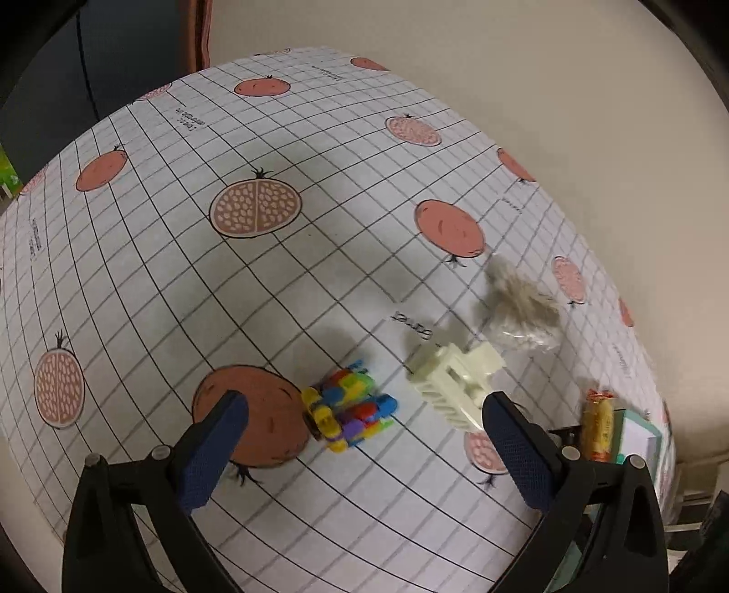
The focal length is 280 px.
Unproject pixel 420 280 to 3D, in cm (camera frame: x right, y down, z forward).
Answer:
(4.2, -2.4, 20.4)

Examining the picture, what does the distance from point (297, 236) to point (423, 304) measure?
0.333 ft

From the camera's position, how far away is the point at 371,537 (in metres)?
0.14

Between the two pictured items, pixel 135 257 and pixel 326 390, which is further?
pixel 135 257

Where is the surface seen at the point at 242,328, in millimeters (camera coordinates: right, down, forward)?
(-73, 9, 159)

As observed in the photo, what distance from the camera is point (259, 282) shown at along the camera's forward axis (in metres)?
0.17

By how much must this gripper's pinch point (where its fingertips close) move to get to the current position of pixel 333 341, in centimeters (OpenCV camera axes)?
(-1.8, -1.7, 4.1)

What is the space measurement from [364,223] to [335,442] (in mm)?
156

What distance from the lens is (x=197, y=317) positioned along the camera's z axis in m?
0.15

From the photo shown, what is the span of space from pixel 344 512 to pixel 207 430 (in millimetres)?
112

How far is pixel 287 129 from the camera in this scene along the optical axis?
8.91 inches

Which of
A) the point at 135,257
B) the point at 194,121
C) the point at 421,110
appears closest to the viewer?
the point at 135,257

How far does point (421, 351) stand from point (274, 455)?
0.12 m

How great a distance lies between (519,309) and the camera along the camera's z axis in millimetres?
186

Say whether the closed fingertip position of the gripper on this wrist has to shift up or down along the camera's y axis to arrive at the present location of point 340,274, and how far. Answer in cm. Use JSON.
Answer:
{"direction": "up", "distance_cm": 6.1}

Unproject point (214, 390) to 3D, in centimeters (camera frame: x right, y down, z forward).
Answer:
(-8.6, 4.5, 14.3)

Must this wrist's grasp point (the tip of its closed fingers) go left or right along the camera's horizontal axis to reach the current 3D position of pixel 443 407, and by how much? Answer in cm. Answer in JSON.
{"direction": "right", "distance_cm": 4.9}

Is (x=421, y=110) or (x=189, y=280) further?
(x=421, y=110)

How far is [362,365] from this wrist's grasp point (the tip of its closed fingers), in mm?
41

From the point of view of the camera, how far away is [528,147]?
302 mm

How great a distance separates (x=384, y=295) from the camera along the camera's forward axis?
0.628 ft

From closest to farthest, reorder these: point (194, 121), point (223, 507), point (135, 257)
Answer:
point (223, 507) → point (135, 257) → point (194, 121)

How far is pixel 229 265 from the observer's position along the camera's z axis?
6.66 inches

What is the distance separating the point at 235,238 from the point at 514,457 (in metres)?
0.20

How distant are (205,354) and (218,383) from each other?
1.9 centimetres

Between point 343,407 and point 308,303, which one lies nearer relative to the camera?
point 343,407

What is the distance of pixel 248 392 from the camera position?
14.8cm
